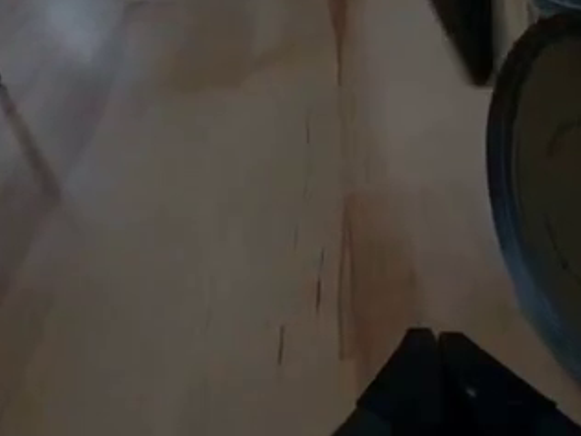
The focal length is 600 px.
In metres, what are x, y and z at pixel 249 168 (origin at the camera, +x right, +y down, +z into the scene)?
(-0.015, -0.019, 0.243)

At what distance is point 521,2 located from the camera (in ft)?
1.110

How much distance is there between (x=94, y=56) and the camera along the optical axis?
36.2 centimetres

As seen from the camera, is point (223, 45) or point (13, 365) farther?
point (223, 45)

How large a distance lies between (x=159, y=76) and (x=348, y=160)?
0.138 metres

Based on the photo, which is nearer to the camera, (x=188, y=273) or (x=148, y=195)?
(x=188, y=273)

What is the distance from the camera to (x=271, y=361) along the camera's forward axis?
16.3 centimetres

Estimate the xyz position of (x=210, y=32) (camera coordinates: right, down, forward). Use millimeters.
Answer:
(-44, -107, 367)

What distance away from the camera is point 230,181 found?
0.238m

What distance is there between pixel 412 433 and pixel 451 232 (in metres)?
0.134

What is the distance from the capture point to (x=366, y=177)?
0.224 meters

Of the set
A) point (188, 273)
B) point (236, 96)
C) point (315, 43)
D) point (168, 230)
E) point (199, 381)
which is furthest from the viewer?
point (315, 43)

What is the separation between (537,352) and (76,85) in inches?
10.82

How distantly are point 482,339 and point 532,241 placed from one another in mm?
33

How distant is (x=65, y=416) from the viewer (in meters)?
0.162

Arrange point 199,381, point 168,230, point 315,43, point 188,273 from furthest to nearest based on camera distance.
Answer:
point 315,43 > point 168,230 > point 188,273 > point 199,381

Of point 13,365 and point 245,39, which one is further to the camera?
point 245,39

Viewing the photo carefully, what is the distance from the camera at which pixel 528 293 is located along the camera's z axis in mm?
142

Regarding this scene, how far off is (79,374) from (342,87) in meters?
0.175

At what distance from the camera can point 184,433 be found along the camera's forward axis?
0.494 ft

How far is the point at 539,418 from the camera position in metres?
0.066

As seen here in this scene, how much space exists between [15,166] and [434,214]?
181 mm

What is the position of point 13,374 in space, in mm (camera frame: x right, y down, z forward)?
(-76, 44, 178)
